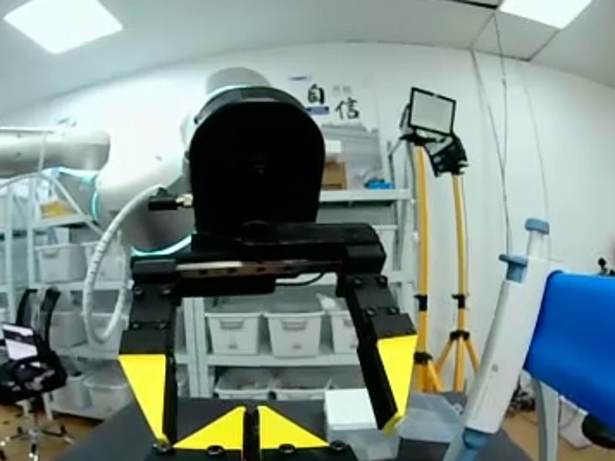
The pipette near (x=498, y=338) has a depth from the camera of 20.3cm.
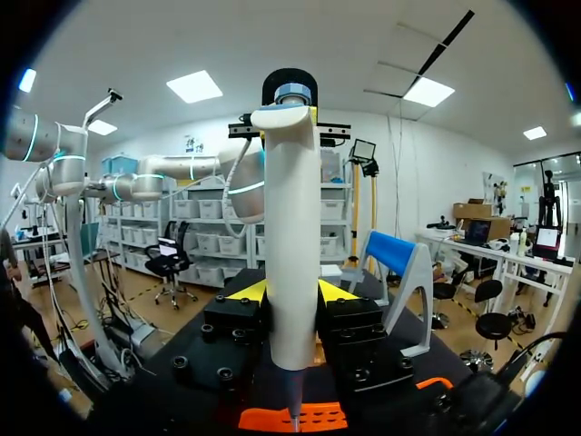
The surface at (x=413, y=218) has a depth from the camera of 257.6cm.
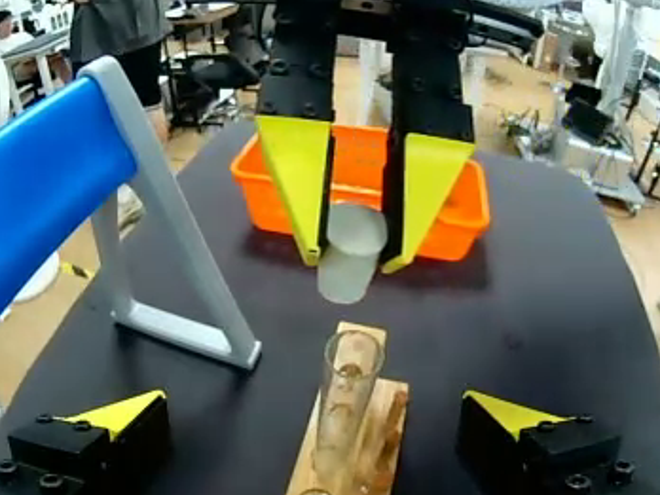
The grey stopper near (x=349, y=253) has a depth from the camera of 10.6cm.
